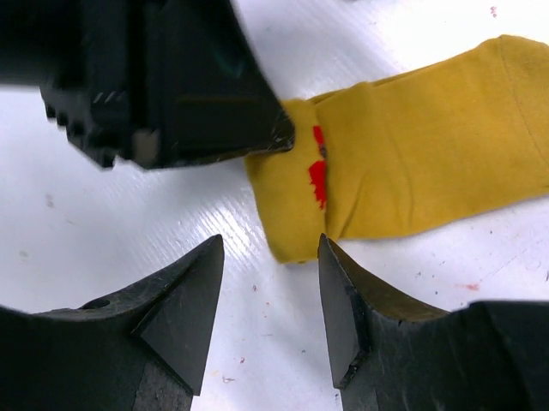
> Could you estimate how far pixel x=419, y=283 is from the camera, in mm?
approximately 181 millimetres
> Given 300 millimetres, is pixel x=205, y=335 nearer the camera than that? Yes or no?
yes
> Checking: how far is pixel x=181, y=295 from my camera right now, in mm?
approximately 90 millimetres
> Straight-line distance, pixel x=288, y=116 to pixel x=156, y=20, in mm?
approximately 79 millimetres
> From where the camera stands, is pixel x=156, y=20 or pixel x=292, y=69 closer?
pixel x=156, y=20
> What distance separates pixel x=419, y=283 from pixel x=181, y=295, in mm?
approximately 137 millimetres
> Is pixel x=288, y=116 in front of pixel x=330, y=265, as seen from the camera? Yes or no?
no
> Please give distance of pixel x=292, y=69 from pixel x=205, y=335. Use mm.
approximately 153 millimetres
